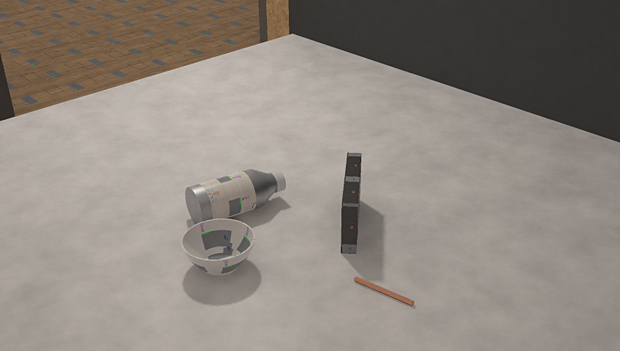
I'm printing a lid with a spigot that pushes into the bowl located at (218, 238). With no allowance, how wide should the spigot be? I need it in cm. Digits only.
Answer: 9
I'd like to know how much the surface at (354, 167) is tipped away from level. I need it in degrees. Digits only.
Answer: 0
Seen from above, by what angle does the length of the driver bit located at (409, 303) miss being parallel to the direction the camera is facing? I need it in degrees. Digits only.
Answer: 54
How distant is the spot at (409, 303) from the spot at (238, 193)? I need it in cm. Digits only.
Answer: 28
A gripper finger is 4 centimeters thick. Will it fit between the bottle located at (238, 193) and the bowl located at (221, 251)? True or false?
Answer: False
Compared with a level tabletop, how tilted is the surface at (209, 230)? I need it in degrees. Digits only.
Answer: 66
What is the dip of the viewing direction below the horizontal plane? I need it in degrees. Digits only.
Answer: 29
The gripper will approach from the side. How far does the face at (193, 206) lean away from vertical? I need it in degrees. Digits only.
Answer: 0
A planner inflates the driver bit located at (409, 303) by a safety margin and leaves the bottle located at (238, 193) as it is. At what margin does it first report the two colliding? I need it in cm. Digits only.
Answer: 19
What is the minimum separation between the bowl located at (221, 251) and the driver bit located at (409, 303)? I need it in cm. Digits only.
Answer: 13
